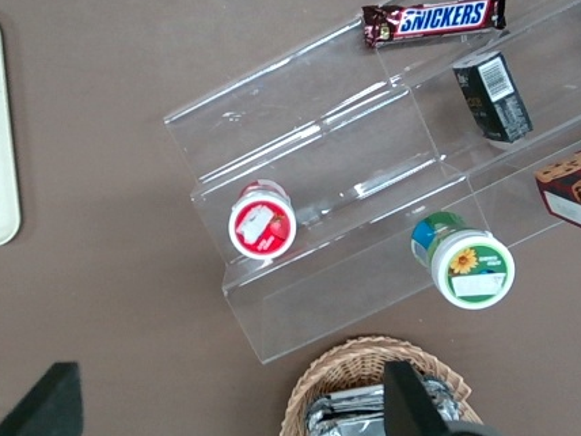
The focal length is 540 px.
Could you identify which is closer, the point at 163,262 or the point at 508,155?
the point at 508,155

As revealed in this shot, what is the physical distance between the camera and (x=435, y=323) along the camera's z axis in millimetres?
625

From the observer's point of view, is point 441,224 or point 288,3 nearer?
point 441,224

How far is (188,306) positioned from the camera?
61.1 centimetres

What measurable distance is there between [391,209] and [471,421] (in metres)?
0.240

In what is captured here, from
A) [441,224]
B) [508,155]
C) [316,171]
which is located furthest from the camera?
[316,171]

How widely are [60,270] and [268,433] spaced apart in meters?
0.305

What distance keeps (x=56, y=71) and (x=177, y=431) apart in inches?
16.87

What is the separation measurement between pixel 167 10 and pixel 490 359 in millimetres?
523

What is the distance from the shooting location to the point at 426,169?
57.7 centimetres

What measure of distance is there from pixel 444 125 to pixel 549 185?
17.7 centimetres

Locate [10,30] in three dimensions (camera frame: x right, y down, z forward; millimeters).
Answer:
(-287, -192, 533)

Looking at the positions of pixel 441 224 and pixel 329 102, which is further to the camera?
pixel 329 102

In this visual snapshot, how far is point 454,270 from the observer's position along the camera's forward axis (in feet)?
1.176

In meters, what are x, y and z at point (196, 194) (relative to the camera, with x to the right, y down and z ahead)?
(-0.101, -0.025, 0.572)

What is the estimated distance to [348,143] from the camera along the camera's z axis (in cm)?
57.0

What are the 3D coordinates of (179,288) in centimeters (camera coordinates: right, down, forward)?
(-12.4, 7.9, 60.6)

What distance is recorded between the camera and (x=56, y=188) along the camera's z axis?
572 mm

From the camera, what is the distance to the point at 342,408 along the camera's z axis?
58.2 cm

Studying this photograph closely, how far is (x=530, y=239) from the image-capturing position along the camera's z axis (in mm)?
592

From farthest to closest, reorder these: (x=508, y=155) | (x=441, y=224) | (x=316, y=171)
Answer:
(x=316, y=171), (x=508, y=155), (x=441, y=224)

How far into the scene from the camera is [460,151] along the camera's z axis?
0.571 metres

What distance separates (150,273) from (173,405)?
16.1 cm
